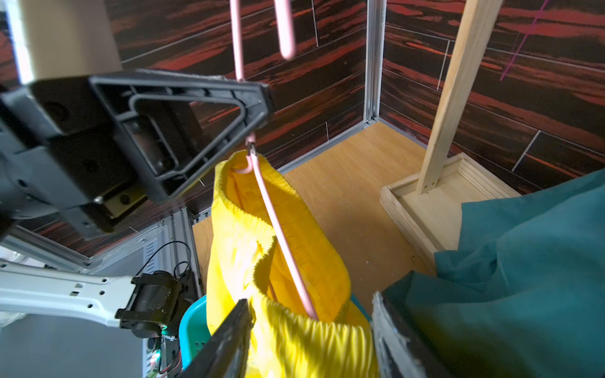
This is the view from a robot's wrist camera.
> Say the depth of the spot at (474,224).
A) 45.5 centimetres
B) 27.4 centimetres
A
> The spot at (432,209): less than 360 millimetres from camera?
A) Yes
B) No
B
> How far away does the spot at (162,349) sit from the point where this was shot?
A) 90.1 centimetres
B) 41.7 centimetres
B
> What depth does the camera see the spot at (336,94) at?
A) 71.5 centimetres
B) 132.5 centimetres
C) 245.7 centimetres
A
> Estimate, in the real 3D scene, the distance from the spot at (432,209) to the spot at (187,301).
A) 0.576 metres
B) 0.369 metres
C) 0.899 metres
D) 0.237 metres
A
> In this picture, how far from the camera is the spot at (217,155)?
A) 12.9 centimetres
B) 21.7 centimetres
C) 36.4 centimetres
A
